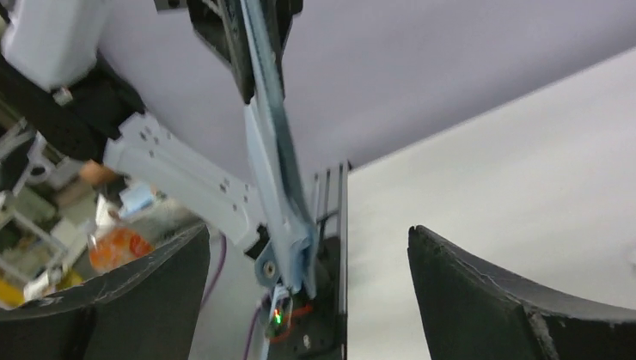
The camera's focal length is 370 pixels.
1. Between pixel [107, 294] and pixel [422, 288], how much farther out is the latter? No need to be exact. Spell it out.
five centimetres
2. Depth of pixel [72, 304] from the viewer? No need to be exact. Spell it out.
seven centimetres
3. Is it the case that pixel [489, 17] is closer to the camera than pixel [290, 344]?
nope
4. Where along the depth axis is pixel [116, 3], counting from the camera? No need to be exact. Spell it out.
sixty-three centimetres
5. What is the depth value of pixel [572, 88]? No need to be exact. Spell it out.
fifty-nine centimetres
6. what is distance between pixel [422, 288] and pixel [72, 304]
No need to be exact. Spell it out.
ten centimetres
